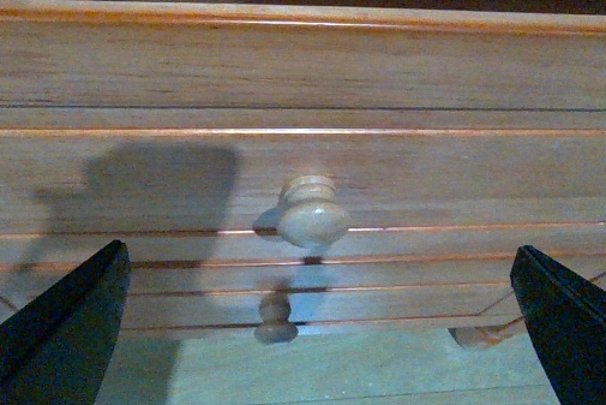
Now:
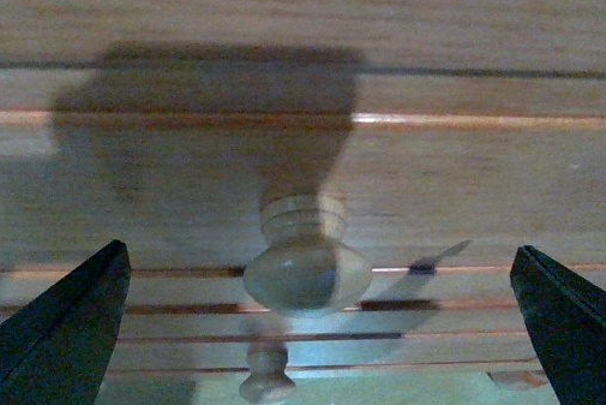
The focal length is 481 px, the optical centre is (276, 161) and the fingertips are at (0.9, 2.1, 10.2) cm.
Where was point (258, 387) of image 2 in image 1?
[269, 330]
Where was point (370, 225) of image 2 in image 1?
[350, 194]
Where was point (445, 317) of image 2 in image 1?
[410, 271]
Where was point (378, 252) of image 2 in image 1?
[356, 215]
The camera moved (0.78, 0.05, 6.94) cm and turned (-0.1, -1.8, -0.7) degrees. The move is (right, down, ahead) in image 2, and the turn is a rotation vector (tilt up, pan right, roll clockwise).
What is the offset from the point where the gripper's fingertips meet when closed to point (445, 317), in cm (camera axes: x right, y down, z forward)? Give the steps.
In image 1: (410, 271)
Lens distortion: small
With the camera's turn undone = (410, 271) rotated by (0.1, 1.8, 0.7) degrees = (425, 273)
Shift in y = 273 - 317 = -44 px
Pixels from centre = 273 - 161 = 112 px
Depth = (focal length * move down - pixels from centre * move ahead) / shift = (481 * 0.05 - 112 * 6.94) / (-44) = (24.05 - 777.28) / (-44) = -753.23 / (-44) = 17.1 cm
Right of the camera = (x - centre x) * depth / focal length = (445 - 276) * 17.1 / 481 = 6.0 cm
Down from the camera = (y - centre y) * depth / focal length = (317 - 161) * 17.1 / 481 = 5.5 cm
Offset = (right, down, depth) - fingertips = (6.0, 5.5, 17.1) - (0.9, 2.1, 10.2) = (5.1, 3.4, 6.9) cm
Between the fingers? no
